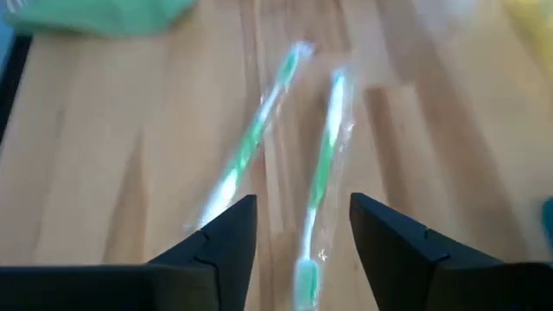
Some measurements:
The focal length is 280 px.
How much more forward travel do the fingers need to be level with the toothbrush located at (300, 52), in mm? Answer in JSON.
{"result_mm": 179}
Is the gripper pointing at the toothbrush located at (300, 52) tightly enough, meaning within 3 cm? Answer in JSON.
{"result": false}
